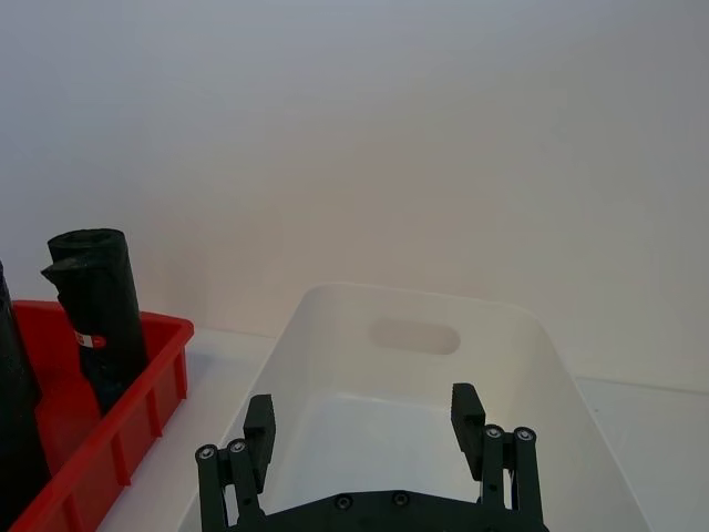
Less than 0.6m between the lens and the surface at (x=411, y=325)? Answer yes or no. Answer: Yes
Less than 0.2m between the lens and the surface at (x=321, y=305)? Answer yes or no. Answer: No
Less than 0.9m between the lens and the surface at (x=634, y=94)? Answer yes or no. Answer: Yes
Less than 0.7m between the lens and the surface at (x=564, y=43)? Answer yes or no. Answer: Yes
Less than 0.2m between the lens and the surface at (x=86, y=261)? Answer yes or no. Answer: No
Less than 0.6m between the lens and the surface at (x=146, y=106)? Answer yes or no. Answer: Yes
